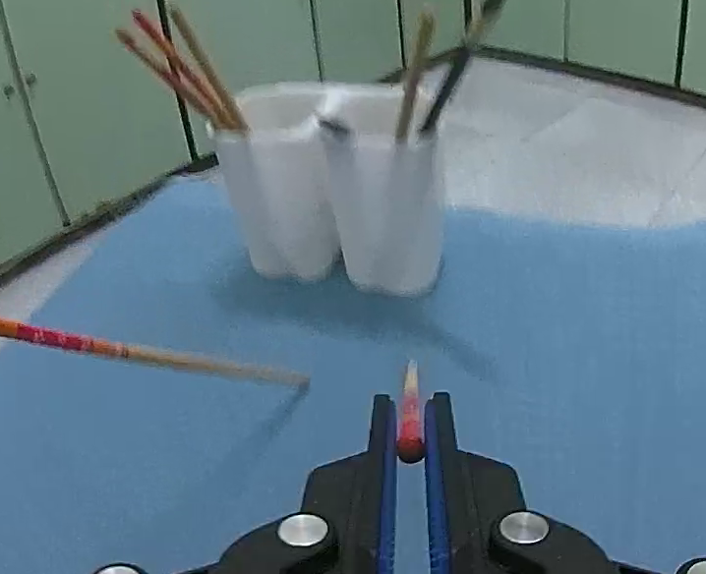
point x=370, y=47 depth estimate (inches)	78.9
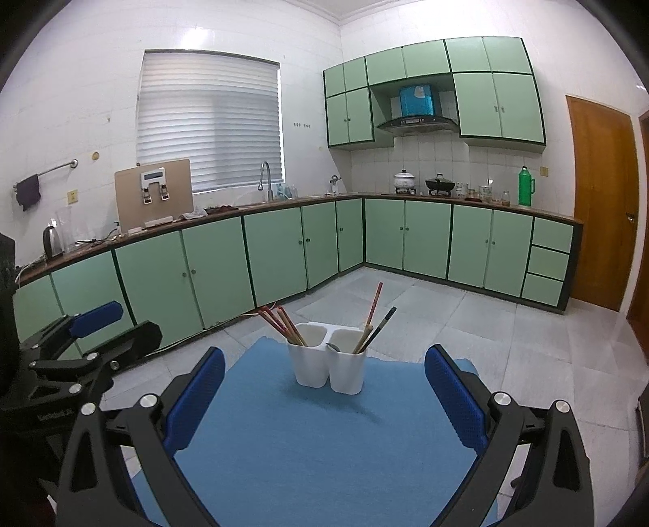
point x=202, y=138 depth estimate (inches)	65.0
